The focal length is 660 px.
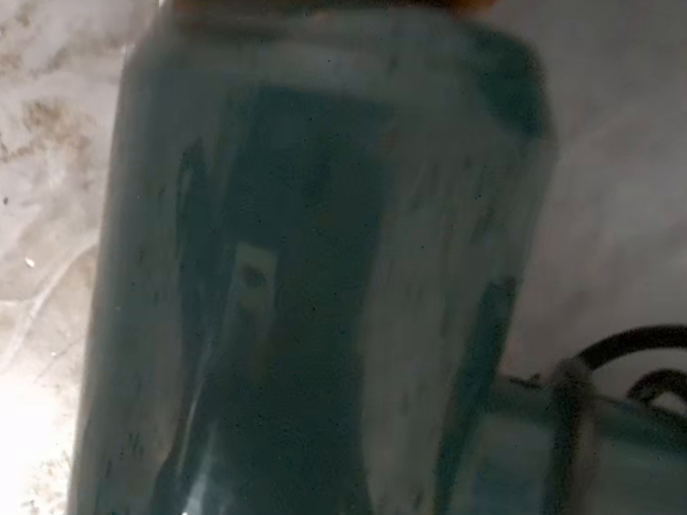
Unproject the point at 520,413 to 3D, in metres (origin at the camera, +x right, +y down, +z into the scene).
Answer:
(0.030, 0.027, 0.126)

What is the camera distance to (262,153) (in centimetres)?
9.2

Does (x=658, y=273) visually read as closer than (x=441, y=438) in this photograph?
No

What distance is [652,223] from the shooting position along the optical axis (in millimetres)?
165

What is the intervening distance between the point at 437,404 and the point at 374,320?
1.8 centimetres

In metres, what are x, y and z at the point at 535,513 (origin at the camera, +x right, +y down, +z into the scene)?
(0.032, 0.042, 0.122)

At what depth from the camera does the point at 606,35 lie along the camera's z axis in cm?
15.9

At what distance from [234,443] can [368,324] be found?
0.081 ft

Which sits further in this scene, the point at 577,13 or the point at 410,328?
the point at 577,13

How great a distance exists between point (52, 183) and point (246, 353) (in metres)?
0.092

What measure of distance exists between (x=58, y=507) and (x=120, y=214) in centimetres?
10.7

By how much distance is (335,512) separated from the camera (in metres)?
0.097

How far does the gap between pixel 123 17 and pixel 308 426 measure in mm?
105

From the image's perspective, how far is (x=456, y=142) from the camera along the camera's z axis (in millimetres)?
92

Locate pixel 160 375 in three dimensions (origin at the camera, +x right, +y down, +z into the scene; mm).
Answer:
(-27, 16, 95)

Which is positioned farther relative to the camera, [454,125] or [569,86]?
[569,86]

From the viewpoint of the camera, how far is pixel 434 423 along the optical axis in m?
0.102

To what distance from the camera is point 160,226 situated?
96 mm

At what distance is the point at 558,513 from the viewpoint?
0.121 meters

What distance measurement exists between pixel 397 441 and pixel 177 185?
0.047m

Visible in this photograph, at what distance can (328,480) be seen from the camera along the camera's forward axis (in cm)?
9.6
